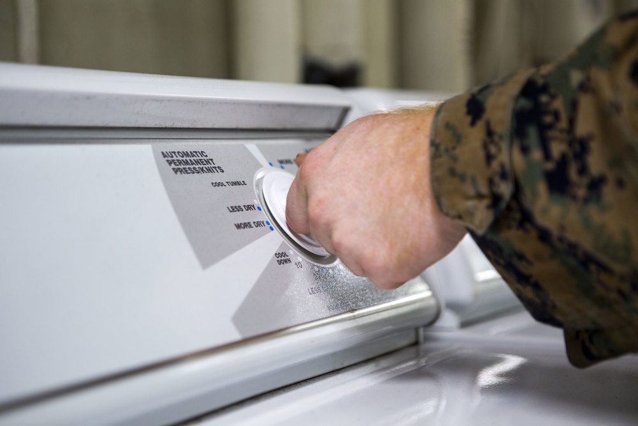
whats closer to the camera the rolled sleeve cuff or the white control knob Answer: the rolled sleeve cuff
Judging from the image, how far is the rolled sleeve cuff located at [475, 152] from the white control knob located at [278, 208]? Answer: 6.5 in
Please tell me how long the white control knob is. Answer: 2.6 in
